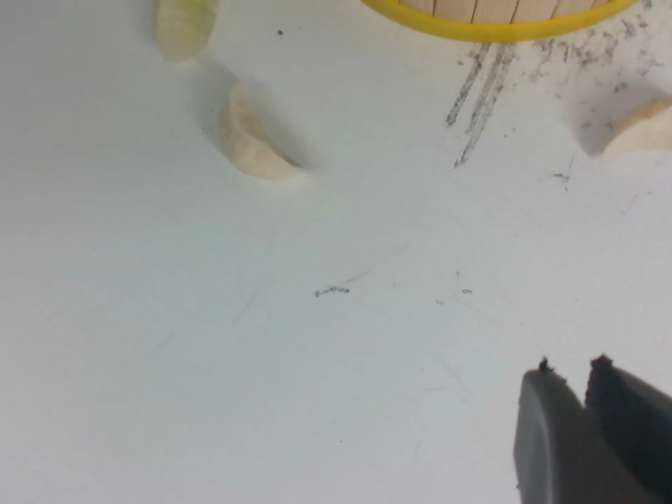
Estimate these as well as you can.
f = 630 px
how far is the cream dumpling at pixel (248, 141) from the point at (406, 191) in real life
8.0 centimeters
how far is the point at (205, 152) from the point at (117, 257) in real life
6.8 centimeters
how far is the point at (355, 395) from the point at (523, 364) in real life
7.7 centimeters
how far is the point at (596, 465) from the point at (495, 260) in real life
22.1 centimeters
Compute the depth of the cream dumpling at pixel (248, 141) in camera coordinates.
30.3 centimeters
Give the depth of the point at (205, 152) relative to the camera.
32.3 centimeters
